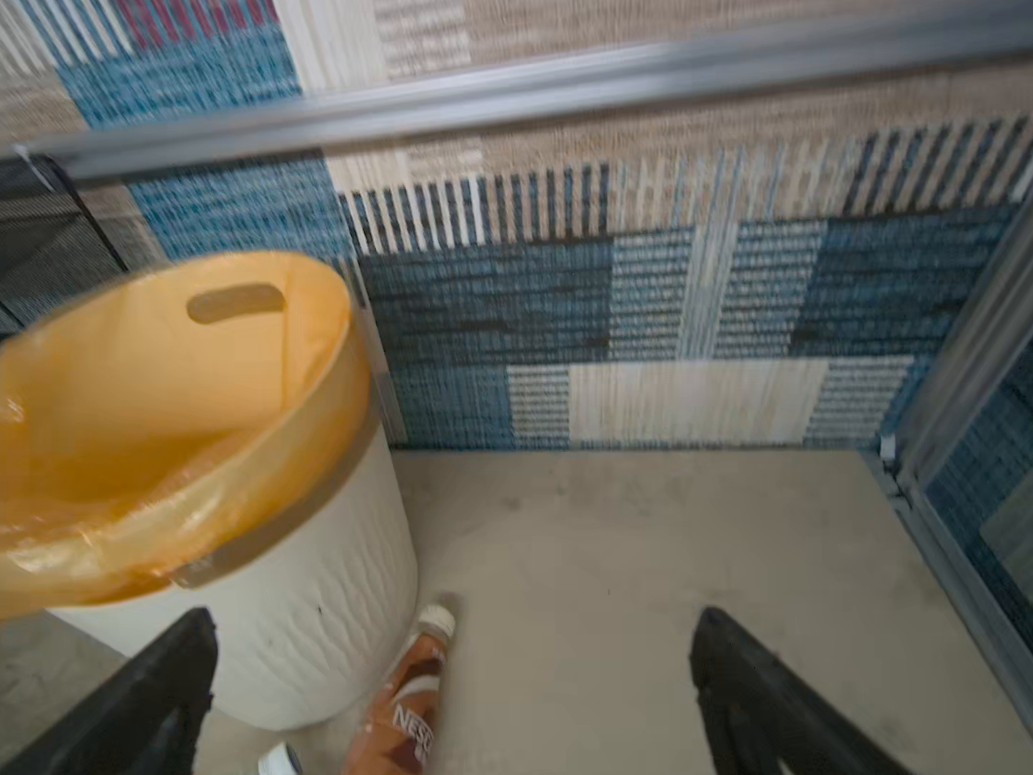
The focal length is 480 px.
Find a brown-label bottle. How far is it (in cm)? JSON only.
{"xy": [389, 751], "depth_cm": 33.9}
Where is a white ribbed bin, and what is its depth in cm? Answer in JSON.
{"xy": [313, 611], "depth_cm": 32.1}
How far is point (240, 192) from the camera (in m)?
0.462
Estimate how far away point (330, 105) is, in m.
0.374
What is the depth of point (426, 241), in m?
0.469
